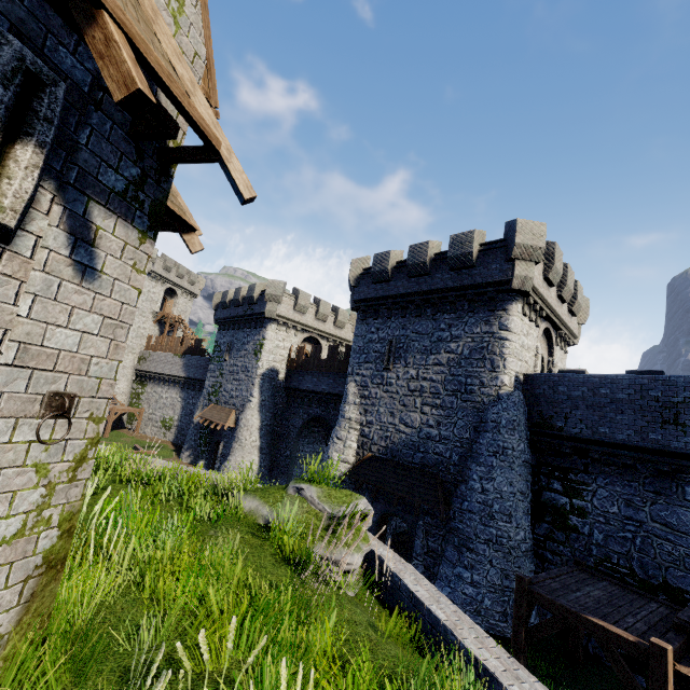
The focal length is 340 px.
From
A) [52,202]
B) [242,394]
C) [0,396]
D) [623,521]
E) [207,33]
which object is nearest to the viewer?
[0,396]

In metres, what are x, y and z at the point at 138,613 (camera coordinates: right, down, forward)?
(-2.29, 2.98, 3.83)

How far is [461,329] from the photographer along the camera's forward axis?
56.1 ft

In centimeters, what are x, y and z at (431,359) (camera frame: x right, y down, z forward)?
(449, 75, 1784)

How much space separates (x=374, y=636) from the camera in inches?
167

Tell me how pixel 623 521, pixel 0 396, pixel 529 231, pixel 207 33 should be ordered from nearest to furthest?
pixel 0 396
pixel 207 33
pixel 623 521
pixel 529 231

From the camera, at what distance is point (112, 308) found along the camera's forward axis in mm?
3266

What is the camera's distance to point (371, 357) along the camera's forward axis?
20.7 meters

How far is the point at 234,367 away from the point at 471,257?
75.9 feet

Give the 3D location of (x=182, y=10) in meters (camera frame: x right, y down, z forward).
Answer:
(-1.71, -3.54, 3.65)

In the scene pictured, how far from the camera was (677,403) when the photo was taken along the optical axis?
38.4 feet

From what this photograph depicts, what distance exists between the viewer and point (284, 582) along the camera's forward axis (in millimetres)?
4578

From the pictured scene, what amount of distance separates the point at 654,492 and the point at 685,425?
8.43 ft

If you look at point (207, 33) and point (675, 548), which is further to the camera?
point (675, 548)

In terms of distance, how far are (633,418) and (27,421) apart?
16.4 metres

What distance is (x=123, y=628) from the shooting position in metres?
3.58

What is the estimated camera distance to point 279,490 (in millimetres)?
7727

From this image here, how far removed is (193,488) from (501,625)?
39.8 ft

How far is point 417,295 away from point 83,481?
17.5 meters

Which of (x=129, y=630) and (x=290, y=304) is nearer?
(x=129, y=630)

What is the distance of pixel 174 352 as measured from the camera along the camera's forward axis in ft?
141

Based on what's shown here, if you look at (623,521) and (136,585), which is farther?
(623,521)

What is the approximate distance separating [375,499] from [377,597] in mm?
12625
